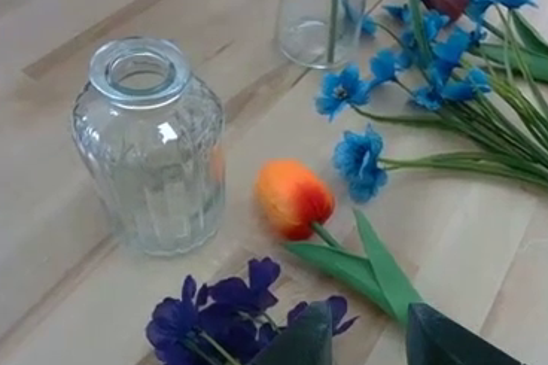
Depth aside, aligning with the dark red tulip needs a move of 8.0 centimeters right and 10.0 centimeters up.
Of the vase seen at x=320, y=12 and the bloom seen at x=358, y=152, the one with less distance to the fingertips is the bloom.
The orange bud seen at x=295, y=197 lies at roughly 24.3 centimeters from the camera.
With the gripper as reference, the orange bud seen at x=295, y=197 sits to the left.
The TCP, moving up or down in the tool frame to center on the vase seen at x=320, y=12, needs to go 9.0 centimeters up.
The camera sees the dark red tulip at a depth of 35.7 centimeters.
